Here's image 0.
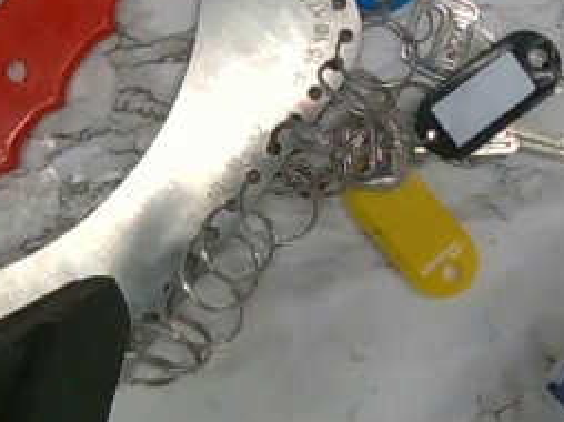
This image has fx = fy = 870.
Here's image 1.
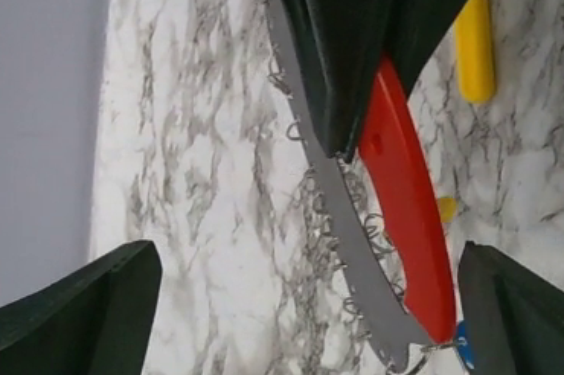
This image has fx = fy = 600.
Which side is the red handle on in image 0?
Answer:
left
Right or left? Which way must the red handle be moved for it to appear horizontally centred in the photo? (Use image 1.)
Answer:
left
